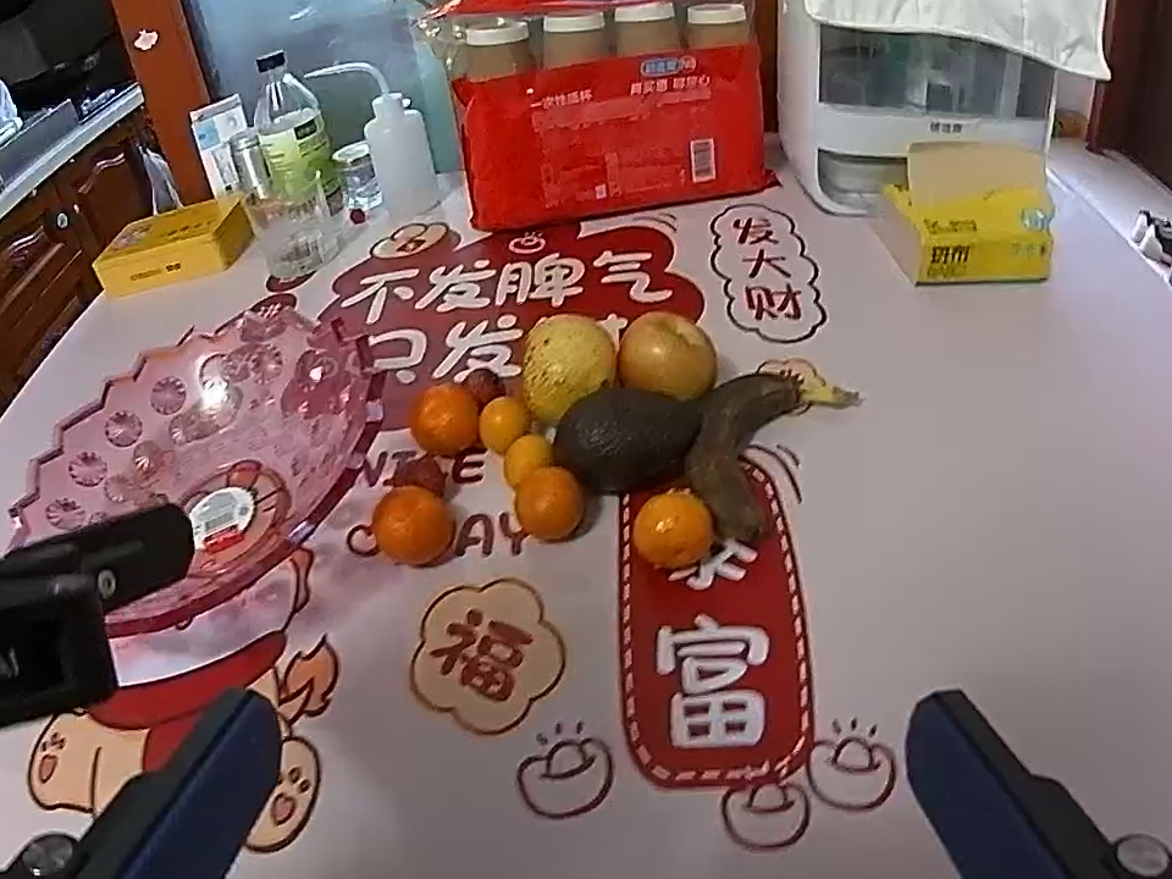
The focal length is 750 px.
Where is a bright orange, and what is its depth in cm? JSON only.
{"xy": [410, 520], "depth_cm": 40.1}
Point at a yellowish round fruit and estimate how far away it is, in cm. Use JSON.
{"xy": [567, 355], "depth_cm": 44.5}
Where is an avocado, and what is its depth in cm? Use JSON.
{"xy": [622, 437], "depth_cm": 41.6}
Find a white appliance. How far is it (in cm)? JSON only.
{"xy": [927, 25], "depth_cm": 47.9}
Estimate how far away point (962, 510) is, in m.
0.409
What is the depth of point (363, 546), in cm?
43.7
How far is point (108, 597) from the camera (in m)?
0.123
